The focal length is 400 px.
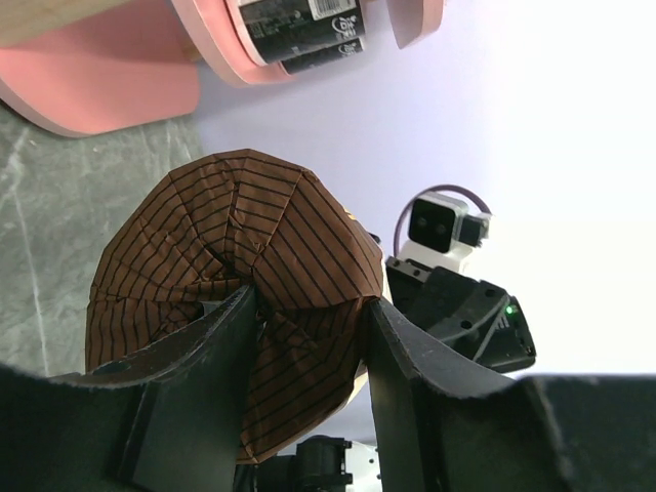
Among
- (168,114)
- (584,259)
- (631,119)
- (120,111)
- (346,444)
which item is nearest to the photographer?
(120,111)

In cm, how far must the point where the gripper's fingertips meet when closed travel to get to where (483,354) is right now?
24.4

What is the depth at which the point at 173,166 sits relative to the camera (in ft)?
1.886

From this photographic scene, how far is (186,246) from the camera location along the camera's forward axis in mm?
140

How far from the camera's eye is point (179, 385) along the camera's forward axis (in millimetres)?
72

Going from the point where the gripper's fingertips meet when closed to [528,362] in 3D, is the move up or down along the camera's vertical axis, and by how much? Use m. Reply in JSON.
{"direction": "down", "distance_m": 0.080}

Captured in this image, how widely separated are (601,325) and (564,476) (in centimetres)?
91.7

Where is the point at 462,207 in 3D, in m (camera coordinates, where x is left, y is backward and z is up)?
(-0.109, -0.320, 0.033)

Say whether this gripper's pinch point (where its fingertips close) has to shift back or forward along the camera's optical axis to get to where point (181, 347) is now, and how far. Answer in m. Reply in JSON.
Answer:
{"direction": "back", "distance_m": 0.061}

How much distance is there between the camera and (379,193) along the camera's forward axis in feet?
2.374

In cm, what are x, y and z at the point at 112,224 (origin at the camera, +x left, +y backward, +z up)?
(23.0, -42.7, 2.5)

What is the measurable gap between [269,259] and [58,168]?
1.113 ft

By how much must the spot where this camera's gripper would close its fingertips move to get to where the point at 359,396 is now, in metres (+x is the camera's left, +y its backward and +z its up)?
(-0.079, -0.746, -0.312)

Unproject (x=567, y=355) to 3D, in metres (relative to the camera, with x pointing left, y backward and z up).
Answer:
(-0.488, -0.805, -0.216)

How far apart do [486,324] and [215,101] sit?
1.989 feet

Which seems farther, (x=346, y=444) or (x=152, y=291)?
(x=346, y=444)

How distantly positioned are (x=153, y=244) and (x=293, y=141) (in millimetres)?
595

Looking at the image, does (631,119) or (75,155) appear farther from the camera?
(631,119)

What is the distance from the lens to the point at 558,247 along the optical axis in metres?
0.726

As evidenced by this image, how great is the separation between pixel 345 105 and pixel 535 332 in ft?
1.870

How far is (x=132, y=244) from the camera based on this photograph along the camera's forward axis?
0.142 metres

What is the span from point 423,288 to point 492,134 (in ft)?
1.541

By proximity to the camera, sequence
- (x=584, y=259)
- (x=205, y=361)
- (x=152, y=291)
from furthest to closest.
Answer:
(x=584, y=259), (x=152, y=291), (x=205, y=361)

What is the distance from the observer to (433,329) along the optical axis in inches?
9.96

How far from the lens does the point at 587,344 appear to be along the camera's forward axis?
2.597 feet

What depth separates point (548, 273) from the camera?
745 mm

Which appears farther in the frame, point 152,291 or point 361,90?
point 361,90
